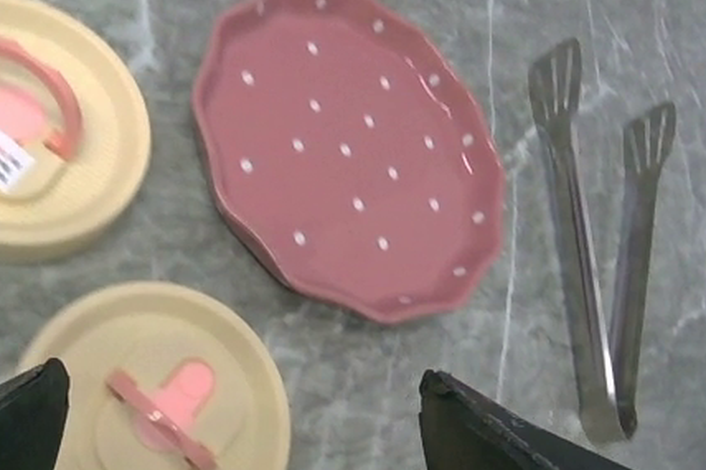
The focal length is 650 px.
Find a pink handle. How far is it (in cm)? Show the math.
Pixel: (124, 386)
Opposite edges: (111, 374), (212, 469)
Apparent span = √((212 - 111)² + (469 - 374)²) = 139 px
Real span ≈ 5.1 cm
Distance = focal length × real span / apparent span = 650 × 5.1 / 139 = 23.8 cm
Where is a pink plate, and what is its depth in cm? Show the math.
Pixel: (355, 169)
Opposite edges: (233, 9), (461, 302)
Apparent span = √((461 - 233)² + (302 - 9)²) = 371 px
Real span ≈ 19.1 cm
Distance = focal length × real span / apparent span = 650 × 19.1 / 371 = 33.5 cm
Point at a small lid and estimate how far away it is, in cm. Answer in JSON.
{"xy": [172, 464], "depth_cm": 25.1}
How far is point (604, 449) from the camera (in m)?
0.395
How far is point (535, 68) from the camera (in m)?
0.464
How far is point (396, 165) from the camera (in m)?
0.367
